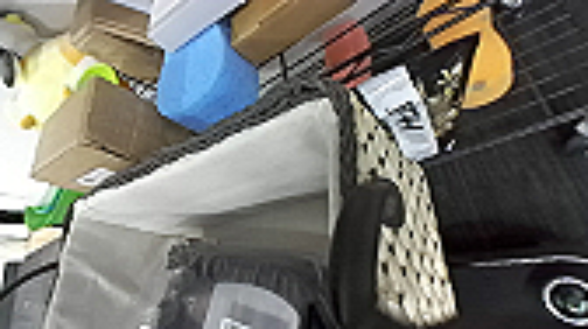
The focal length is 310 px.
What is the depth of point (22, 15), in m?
0.64
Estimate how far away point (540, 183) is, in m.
0.57
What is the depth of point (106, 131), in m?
0.34
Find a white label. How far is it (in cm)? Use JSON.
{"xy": [390, 89], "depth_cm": 40.3}
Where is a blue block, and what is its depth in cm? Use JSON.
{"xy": [208, 82], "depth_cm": 32.9}
